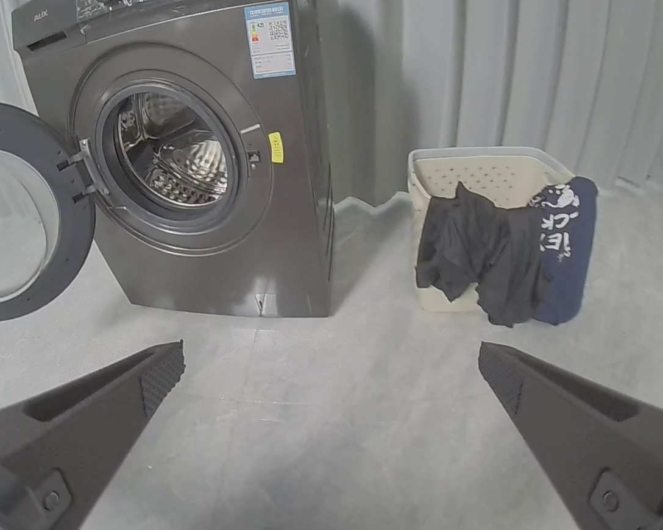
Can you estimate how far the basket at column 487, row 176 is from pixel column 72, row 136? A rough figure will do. approx. 100 cm
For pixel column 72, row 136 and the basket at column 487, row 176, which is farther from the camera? the basket at column 487, row 176
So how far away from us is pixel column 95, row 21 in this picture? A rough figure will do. approx. 34 cm
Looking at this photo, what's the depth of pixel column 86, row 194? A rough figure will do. approx. 55 cm
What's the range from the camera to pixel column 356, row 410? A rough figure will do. approx. 66 cm
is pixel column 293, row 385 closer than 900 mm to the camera yes
